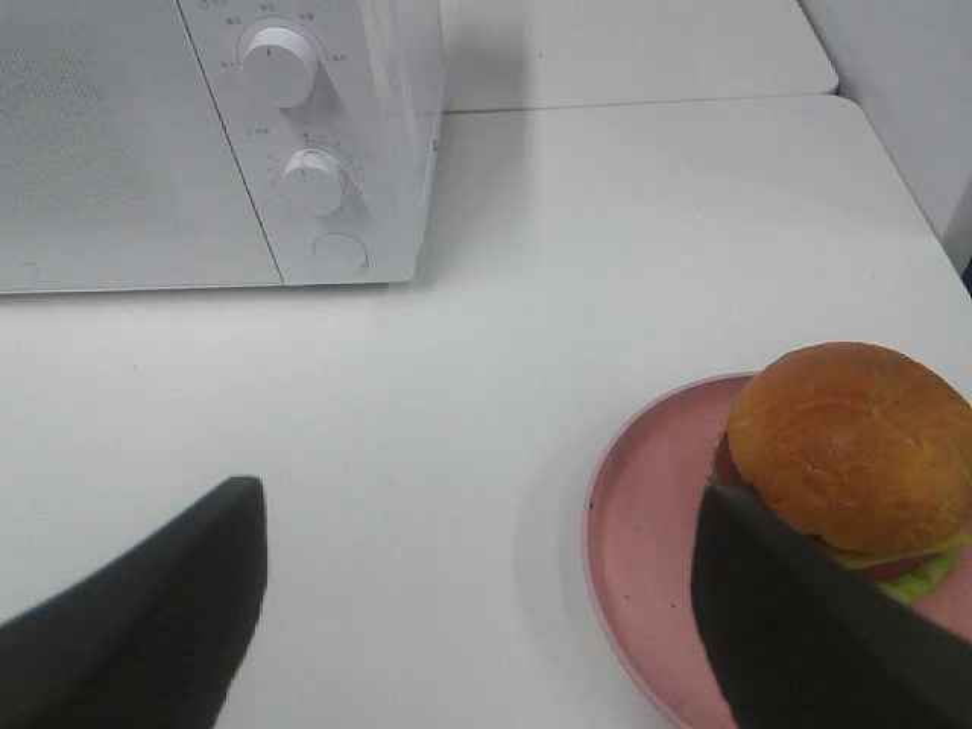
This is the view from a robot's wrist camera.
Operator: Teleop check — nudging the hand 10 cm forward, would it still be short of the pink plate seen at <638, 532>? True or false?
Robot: true
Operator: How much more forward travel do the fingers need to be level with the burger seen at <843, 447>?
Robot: 15.4 cm more.
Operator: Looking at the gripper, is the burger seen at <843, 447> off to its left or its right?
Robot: Easy: right.
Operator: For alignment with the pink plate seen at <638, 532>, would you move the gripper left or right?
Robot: Right, judging by the image.
